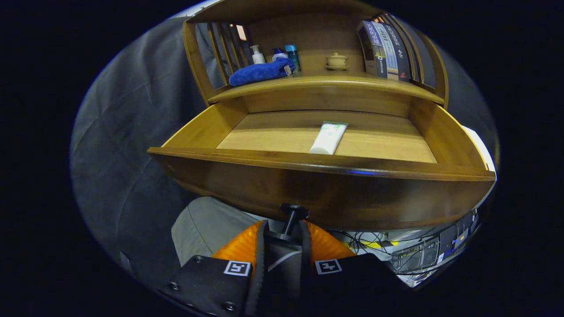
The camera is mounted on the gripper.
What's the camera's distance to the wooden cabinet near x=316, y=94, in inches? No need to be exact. The wooden cabinet near x=316, y=94 sits about 13 inches away.
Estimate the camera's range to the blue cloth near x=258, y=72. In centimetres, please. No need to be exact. It's about 32 centimetres away.
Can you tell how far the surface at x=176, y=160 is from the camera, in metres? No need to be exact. 0.14 metres from the camera.
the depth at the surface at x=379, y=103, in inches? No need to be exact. 11 inches from the camera.
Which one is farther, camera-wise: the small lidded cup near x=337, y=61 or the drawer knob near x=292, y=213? the small lidded cup
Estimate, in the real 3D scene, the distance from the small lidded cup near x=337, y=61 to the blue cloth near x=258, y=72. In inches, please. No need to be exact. About 10 inches, straight-line.
